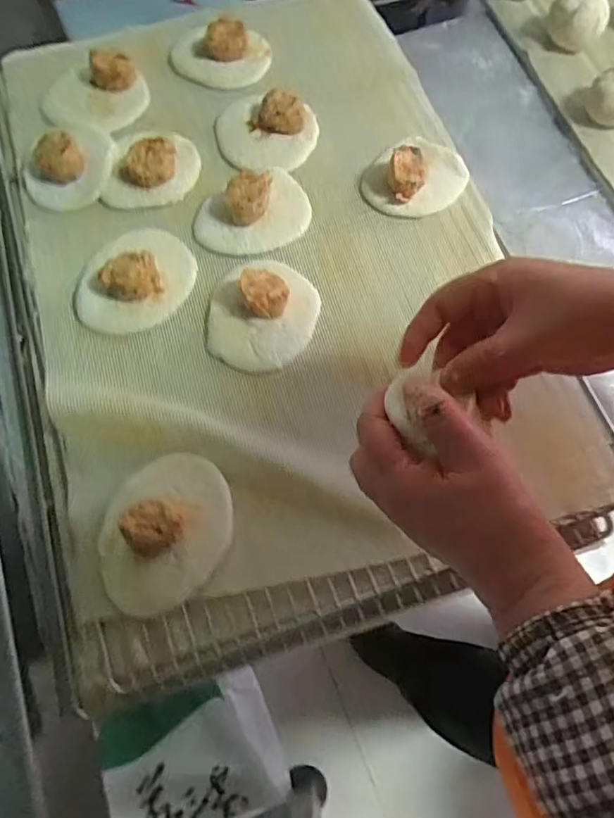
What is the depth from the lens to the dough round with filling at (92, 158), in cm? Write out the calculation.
Opposite edges: (23, 169), (112, 169)
Physical span parallel to the image plane ≈ 7.9 cm
Span in the image = 112 - 23 = 89 px
Focal length ≈ 560 px
Distance = focal length × physical span / span in the image = 560 × 7.9 / 89 = 49.7 cm
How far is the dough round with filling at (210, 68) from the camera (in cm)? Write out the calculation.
Opposite edges: (169, 53), (272, 53)
Physical span parallel to the image plane ≈ 10.1 cm
Span in the image = 272 - 169 = 103 px
Distance = focal length × physical span / span in the image = 560 × 10.1 / 103 = 54.9 cm
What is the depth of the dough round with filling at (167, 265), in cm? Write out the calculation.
Opposite edges: (78, 281), (196, 281)
Physical span parallel to the image plane ≈ 9.5 cm
Span in the image = 196 - 78 = 118 px
Distance = focal length × physical span / span in the image = 560 × 9.5 / 118 = 45.1 cm
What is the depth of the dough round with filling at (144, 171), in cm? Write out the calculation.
Opposite edges: (112, 171), (200, 171)
Physical span parallel to the image plane ≈ 7.8 cm
Span in the image = 200 - 112 = 88 px
Distance = focal length × physical span / span in the image = 560 × 7.8 / 88 = 49.6 cm
